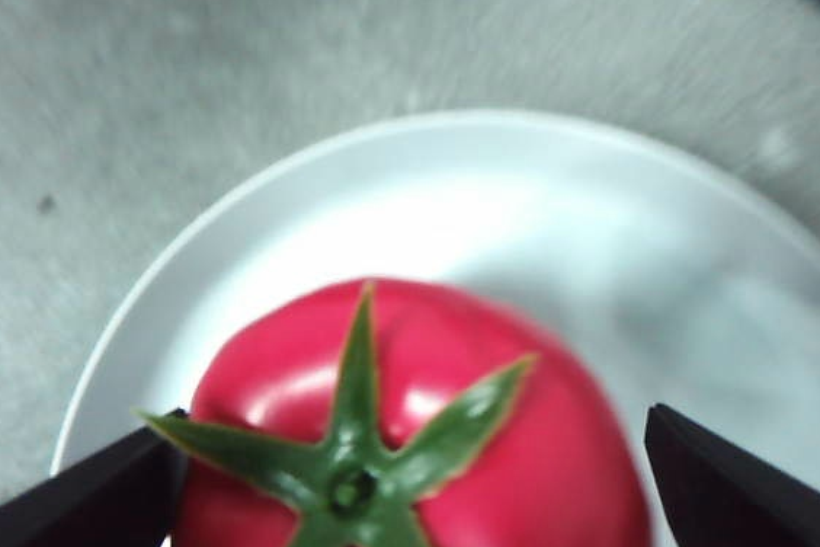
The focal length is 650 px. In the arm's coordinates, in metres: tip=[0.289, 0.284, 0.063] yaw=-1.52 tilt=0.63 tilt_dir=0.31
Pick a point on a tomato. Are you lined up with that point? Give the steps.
Tomato: at (409, 476)
Going straight down, the gripper lands at: (425, 427)
Error right in the image ≈ 0.004 m
Error up in the image ≈ -0.006 m
Image right, in the arm's axes = (cos(yaw), sin(yaw)) = (cos(-1.52), sin(-1.52)) = (0.051, -0.999)
Image up, in the arm's axes = (-sin(yaw), cos(yaw)) = (0.999, 0.051)
Move = error right × image right + error up × image up = 0.004 × (0.051, -0.999) + (-0.006) × (0.999, 0.051) = (-0.006, -0.004) m
Goal = tip + move = (0.289, 0.284) + (-0.006, -0.004) = (0.283, 0.280) m
Distance to move = √((-0.006)² + (-0.004)²) = 0.007 m
Lined up (within 0.02 m)? 0.007 < 0.02, so yes
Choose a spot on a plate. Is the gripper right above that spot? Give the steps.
Plate: at (525, 201)
Going straight down, the gripper lands at: (425, 427)
Error right in the image ≈ 0.020 m
Error up in the image ≈ 0.052 m
Image right, in the arm's axes = (cos(yaw), sin(yaw)) = (cos(-1.52), sin(-1.52)) = (0.051, -0.999)
Image up, in the arm's axes = (-sin(yaw), cos(yaw)) = (0.999, 0.051)
Move = error right × image right + error up × image up = 0.020 × (0.051, -0.999) + 0.052 × (0.999, 0.051) = (0.053, -0.017) m
Goal = tip + move = (0.289, 0.284) + (0.053, -0.017) = (0.342, 0.267) m
Distance to move = √(0.053² + (-0.017)²) = 0.056 m
Lined up (within 0.02 m)? 0.056 ≥ 0.02, so no
